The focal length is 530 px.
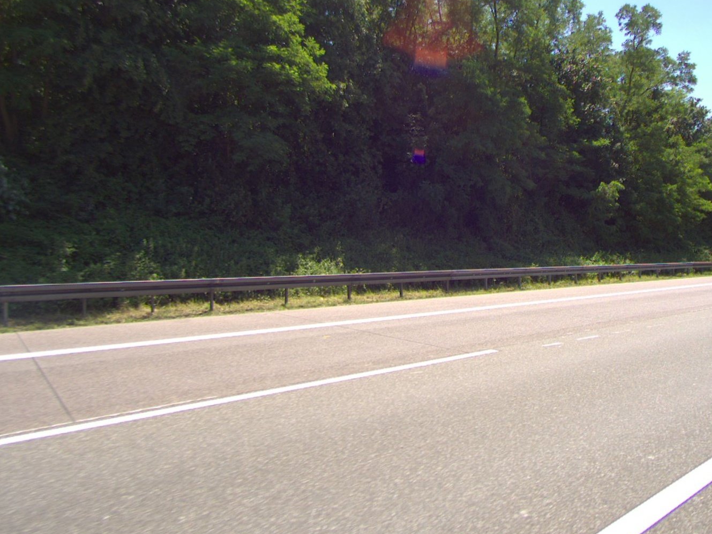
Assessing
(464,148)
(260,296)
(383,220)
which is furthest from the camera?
(464,148)

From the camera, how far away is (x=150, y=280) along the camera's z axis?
12076 millimetres

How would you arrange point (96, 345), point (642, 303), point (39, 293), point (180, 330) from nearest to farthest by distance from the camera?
1. point (96, 345)
2. point (180, 330)
3. point (39, 293)
4. point (642, 303)

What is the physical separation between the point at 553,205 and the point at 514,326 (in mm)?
23907

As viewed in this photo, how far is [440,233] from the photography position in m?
23.9

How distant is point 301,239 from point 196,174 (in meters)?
5.33

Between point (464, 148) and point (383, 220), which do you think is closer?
point (383, 220)

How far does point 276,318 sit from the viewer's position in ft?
37.6

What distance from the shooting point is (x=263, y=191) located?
19.7 metres

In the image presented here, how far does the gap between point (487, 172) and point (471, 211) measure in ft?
11.3

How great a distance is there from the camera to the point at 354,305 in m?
14.0

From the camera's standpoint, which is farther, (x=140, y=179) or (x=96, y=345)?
(x=140, y=179)

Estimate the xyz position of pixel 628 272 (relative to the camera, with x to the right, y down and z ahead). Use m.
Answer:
(14.88, 0.30, 27.90)

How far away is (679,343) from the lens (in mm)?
7945

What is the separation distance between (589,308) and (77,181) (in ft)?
49.6

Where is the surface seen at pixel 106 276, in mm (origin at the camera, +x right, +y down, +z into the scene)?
(-6092, 202, 13715)

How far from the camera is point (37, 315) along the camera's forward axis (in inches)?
480

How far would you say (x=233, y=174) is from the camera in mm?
19067

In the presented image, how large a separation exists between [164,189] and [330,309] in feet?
28.8

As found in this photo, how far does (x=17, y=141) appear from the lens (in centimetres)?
1862

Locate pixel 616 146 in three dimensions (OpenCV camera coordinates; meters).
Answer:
(16.71, -7.42, 32.52)

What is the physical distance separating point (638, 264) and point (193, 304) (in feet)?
68.2

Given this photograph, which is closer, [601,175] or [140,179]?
[140,179]
